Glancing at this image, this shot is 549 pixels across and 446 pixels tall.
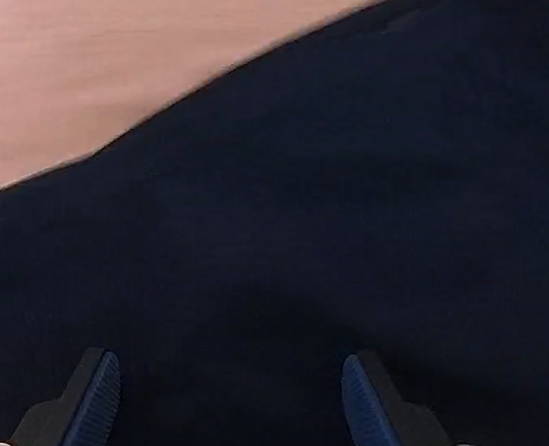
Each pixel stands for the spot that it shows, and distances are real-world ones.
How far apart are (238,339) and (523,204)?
3.81 inches

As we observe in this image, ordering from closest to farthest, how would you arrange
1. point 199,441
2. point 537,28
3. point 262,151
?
point 199,441, point 262,151, point 537,28

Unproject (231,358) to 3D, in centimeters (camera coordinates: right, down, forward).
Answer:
(-1.1, 3.7, 13.3)

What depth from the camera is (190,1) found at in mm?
202

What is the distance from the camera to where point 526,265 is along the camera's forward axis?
0.138 m

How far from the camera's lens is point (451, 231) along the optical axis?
141 millimetres

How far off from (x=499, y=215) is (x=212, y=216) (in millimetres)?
86

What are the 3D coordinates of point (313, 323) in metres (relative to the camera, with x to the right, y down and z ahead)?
(0.011, 0.027, 0.136)

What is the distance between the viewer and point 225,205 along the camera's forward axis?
0.143m

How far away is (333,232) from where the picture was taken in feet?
0.465

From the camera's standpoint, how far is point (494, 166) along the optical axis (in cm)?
15.0

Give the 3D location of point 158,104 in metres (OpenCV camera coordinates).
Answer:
(-0.041, -0.043, 0.175)

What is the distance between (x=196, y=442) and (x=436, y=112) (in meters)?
0.124

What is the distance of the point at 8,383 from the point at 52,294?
0.030 meters

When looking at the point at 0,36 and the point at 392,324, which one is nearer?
the point at 392,324

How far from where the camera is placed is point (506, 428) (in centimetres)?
12.7

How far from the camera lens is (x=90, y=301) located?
13.5 cm

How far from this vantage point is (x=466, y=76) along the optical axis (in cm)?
16.3

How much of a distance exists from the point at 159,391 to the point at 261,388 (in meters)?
0.028

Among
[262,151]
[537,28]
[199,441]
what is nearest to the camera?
[199,441]

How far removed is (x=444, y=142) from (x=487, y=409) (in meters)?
0.082

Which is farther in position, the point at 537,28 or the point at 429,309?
the point at 537,28
